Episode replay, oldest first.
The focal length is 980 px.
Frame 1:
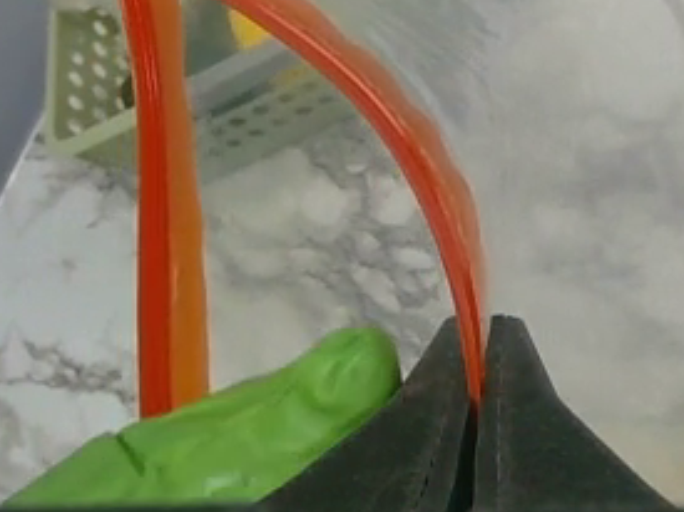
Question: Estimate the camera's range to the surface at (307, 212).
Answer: 51.5 centimeters.

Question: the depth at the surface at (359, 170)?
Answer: 50.5 centimeters.

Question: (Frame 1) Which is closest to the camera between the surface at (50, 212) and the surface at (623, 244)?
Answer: The surface at (623, 244).

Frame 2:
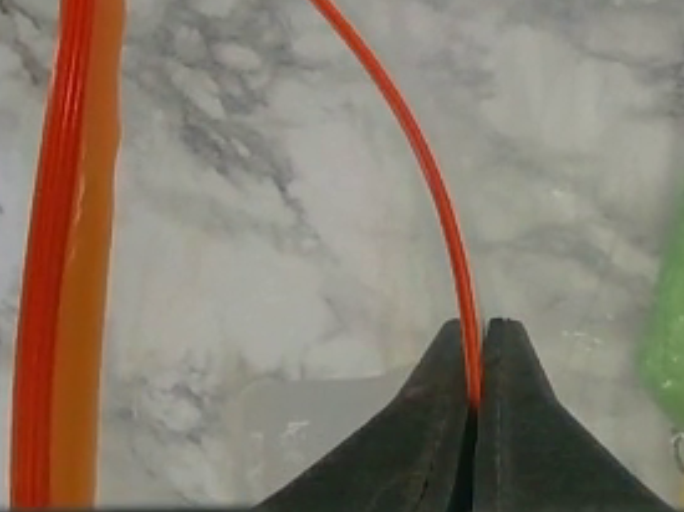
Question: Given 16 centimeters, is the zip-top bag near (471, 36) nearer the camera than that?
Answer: No.

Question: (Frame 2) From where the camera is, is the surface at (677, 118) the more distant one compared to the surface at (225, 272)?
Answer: No.

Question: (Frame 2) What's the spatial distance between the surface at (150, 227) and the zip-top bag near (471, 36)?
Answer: 15.7 centimeters.

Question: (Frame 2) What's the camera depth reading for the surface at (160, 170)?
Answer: 42.8 centimeters.

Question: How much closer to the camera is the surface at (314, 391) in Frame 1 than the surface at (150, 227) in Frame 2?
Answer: 29.9 centimeters.

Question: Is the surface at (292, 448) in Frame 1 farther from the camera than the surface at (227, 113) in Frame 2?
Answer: No.

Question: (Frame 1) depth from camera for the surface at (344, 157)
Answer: 51.3 centimeters.

